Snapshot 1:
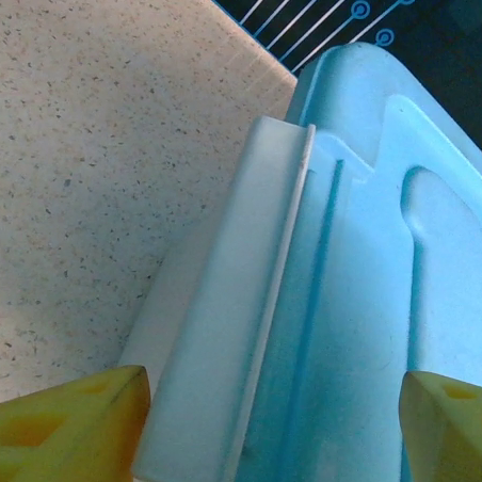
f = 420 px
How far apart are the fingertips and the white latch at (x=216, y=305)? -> 27 mm
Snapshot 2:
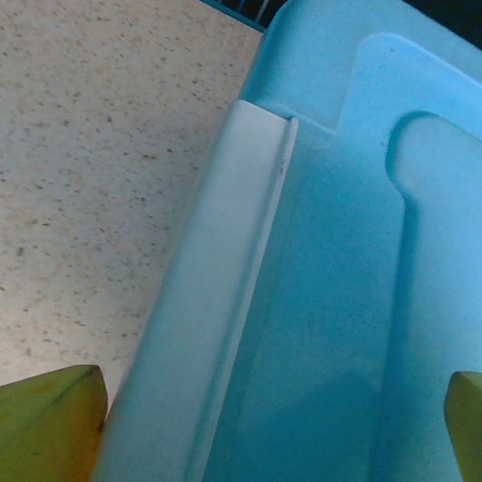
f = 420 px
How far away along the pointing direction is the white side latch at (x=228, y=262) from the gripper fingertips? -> 9 mm
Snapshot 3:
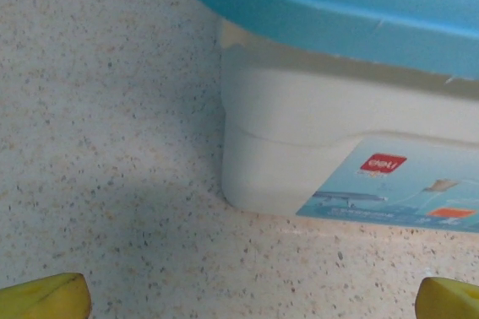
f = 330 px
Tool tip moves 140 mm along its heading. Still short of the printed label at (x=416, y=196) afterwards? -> no
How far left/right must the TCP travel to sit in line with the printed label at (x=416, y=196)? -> right by 85 mm
